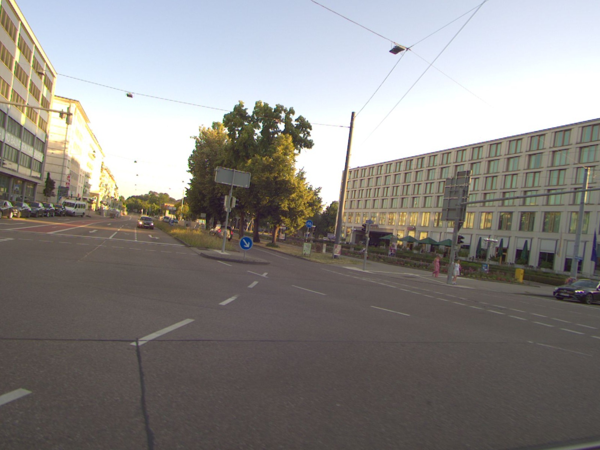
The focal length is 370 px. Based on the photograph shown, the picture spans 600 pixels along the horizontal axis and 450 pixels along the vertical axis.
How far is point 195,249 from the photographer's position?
21069 mm

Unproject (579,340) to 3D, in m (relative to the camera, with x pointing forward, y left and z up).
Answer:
(8.38, -6.22, -2.48)

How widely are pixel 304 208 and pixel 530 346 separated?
31498mm

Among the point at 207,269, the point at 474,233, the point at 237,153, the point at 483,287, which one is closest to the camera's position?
the point at 207,269

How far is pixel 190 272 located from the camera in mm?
11280

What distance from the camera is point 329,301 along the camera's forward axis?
907cm

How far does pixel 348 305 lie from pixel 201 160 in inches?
2311

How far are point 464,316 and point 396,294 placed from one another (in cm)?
353

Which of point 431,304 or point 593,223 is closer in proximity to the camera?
point 431,304

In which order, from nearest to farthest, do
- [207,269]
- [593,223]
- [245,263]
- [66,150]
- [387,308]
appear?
[387,308] < [207,269] < [245,263] < [593,223] < [66,150]

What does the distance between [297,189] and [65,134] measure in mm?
65809

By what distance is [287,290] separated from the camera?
33.5ft

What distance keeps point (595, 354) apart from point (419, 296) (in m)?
6.59

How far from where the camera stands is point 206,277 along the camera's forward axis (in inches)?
421

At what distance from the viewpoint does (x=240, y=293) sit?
8676 millimetres

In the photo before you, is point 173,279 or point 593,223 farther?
point 593,223

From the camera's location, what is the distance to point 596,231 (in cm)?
4670

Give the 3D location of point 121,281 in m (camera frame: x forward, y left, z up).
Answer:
(8.12, 4.00, -1.21)

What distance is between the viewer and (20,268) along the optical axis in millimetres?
8055

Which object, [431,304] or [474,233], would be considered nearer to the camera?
[431,304]

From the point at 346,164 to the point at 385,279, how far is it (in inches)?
547

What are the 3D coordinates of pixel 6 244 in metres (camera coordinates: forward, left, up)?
(12.44, 10.13, -0.65)

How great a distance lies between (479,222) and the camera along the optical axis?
228 feet
